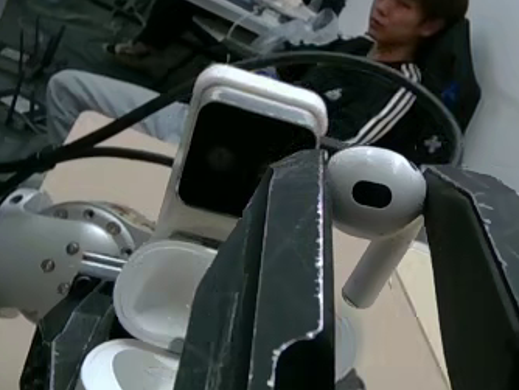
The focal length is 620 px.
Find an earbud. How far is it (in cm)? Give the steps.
Pixel: (378, 190)
Endpoints: (343, 230), (420, 220)
Size in pixels = √((420 − 343)² + (230 − 220)²) = 78 px
Physical size ≈ 1.3 cm
Distance = focal length × physical size / size in pixels = 620 × 1.3 / 78 = 10.3 cm
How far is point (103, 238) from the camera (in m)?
0.256
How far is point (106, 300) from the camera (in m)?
0.161
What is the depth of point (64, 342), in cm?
14.0
